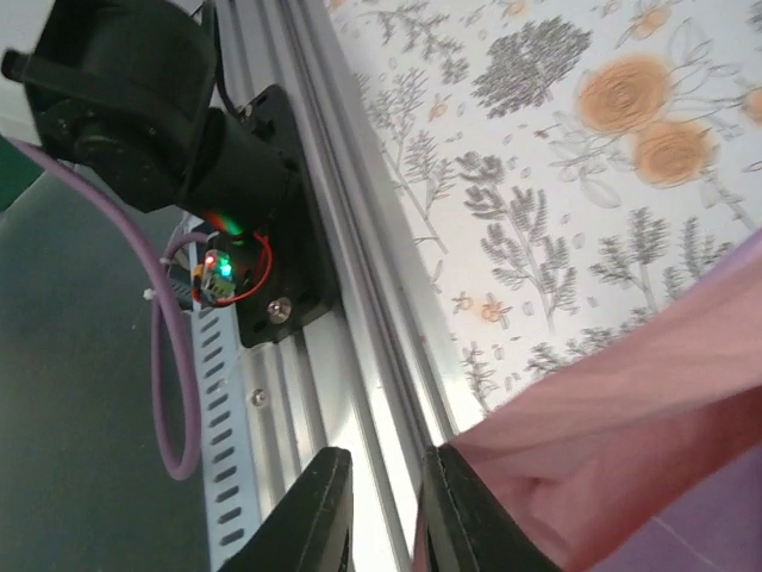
> if the hand moves 3.7 inches straight ahead, does it still fall short of the wrapping sheet at (x=611, y=130)
Write 1 for yes and 0 for no.
1
> In this picture, the wrapping sheet at (x=611, y=130) is left of the gripper or right?
right
> Should the arm shift up or down, in the image from its camera, to be aimed at the wrapping sheet at (x=611, y=130)?
up
